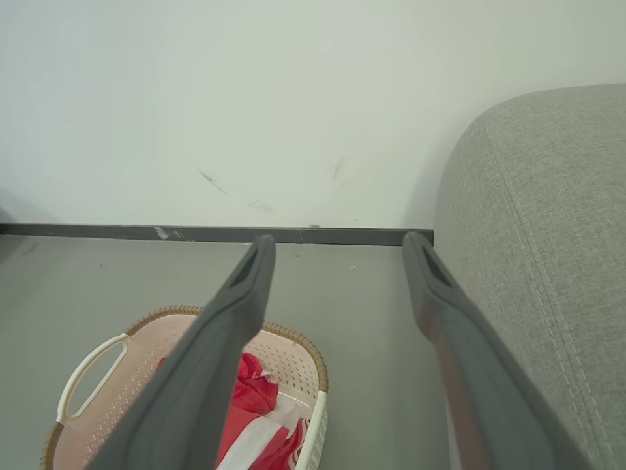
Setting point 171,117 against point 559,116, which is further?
point 171,117

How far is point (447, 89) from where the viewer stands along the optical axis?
0.41 m

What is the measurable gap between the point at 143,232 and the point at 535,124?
0.80m

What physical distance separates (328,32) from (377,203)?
283 millimetres

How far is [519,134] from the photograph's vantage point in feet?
0.89

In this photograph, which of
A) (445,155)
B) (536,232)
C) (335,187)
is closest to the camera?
(536,232)

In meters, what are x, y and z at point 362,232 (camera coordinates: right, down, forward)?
(0.099, -0.006, 0.639)

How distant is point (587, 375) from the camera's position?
146 mm

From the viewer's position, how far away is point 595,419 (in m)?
0.14

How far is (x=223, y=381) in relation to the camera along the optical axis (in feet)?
0.24

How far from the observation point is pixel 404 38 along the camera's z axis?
38.4 centimetres

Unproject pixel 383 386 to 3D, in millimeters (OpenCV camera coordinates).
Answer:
(102, 219, 472)

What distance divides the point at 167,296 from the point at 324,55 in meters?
0.54

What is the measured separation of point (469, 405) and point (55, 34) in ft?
2.25

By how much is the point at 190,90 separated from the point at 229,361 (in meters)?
0.53

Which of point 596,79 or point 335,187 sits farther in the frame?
point 335,187

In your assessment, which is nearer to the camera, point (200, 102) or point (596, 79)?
point (596, 79)

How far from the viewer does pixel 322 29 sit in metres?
0.40

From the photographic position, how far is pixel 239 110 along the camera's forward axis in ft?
1.67

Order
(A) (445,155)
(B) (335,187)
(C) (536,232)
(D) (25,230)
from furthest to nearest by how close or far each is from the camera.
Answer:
(D) (25,230), (B) (335,187), (A) (445,155), (C) (536,232)

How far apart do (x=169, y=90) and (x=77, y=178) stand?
1.209 feet

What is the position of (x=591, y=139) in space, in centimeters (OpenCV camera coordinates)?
(20.3, -7.0, 22.8)

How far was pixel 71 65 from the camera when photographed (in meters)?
0.52
